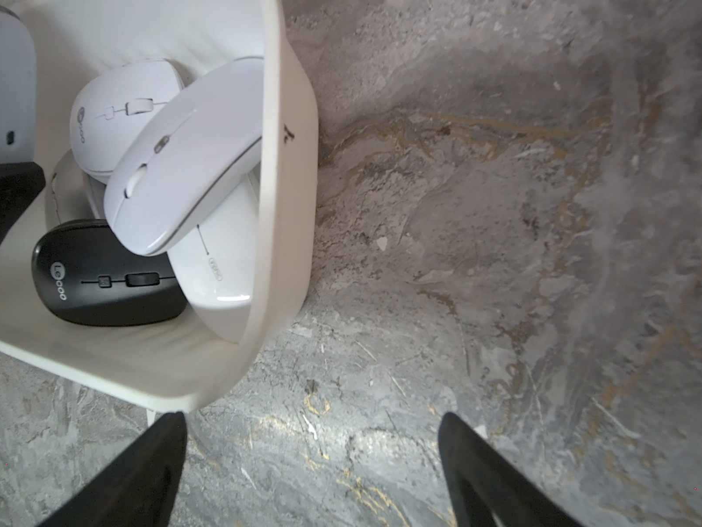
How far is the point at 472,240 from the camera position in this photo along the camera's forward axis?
5.36 inches

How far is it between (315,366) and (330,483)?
57 mm

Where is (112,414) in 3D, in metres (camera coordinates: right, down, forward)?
(-0.185, 0.109, 0.205)

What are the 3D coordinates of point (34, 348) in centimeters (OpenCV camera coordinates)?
(-16.3, 4.1, 13.1)

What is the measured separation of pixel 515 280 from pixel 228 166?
127 millimetres

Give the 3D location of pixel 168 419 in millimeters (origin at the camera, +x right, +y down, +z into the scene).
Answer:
(-56, 44, 83)

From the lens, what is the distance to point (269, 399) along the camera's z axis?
0.544ft

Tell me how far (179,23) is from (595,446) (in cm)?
24.4

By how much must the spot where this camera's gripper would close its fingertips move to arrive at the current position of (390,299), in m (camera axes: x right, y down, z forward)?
(0.031, -0.033, 0.051)

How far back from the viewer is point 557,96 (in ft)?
0.416

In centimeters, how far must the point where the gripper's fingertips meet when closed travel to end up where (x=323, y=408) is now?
6.6

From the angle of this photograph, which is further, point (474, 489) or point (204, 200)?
point (204, 200)

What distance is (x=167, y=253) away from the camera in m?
0.145

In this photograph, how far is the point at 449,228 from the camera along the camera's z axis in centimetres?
13.8

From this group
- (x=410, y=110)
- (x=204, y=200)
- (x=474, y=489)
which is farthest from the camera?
(x=410, y=110)

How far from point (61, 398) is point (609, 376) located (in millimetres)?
366

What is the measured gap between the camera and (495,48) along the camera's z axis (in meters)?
0.132

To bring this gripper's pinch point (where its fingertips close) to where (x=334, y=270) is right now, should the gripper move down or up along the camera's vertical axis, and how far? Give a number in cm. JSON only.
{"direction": "up", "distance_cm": 4.6}

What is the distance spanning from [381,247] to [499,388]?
75mm

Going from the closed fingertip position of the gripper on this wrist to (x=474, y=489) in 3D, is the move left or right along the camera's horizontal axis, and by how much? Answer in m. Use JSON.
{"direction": "right", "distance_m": 0.045}

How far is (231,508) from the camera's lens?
17.5 cm

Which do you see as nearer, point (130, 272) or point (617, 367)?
point (617, 367)

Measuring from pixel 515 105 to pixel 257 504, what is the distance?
23.2cm

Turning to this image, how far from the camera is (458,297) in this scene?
13.8cm

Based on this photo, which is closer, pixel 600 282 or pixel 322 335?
pixel 600 282

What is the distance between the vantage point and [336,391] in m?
0.155

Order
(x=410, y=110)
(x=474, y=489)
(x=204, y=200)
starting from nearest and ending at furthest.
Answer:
(x=474, y=489), (x=204, y=200), (x=410, y=110)
